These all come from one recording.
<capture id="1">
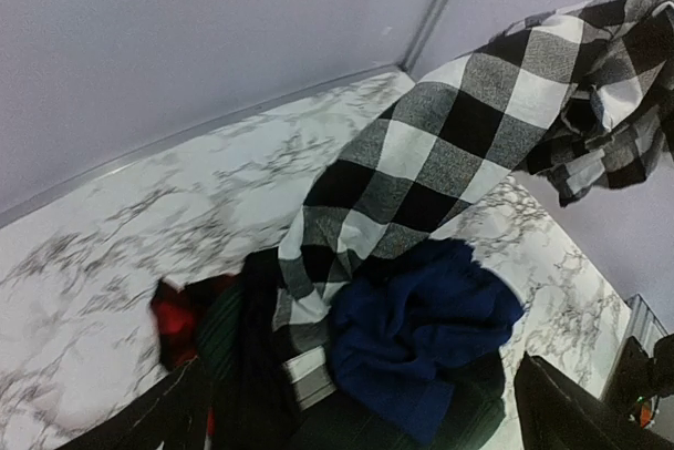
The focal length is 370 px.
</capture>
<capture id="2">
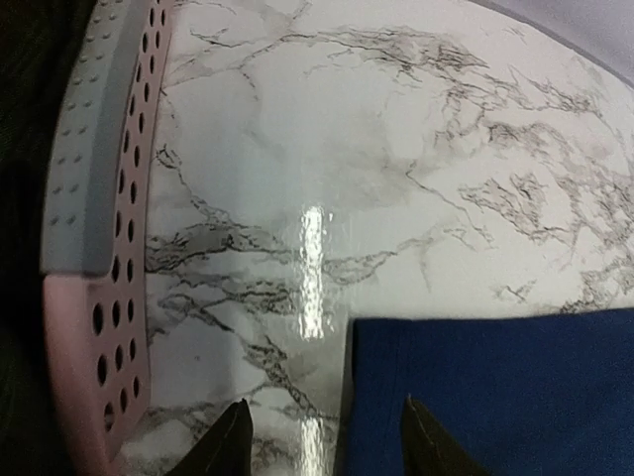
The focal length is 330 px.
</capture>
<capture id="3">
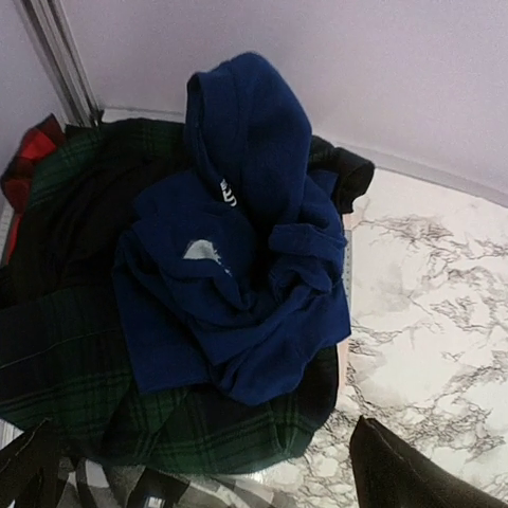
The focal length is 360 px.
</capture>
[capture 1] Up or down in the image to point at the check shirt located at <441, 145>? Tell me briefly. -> Nudge it up.
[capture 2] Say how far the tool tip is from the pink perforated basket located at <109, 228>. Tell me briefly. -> Approximately 8.0 cm.
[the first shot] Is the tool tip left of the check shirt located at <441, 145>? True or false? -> True.
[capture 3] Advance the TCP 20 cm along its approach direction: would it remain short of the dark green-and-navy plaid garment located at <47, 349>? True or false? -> False.
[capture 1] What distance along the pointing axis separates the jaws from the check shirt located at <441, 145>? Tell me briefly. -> 14.6 cm in the pointing direction.
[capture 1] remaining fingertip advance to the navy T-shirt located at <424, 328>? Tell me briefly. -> 18.2 cm ahead.
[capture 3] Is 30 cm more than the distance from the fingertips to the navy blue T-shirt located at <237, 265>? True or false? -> True.
